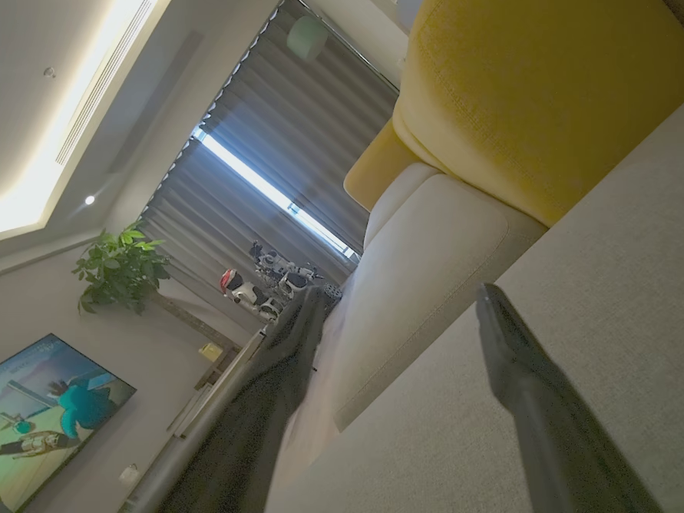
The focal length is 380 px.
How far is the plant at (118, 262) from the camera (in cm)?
329.5
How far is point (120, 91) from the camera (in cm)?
296.7
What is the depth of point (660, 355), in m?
0.22
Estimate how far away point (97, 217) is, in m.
3.69
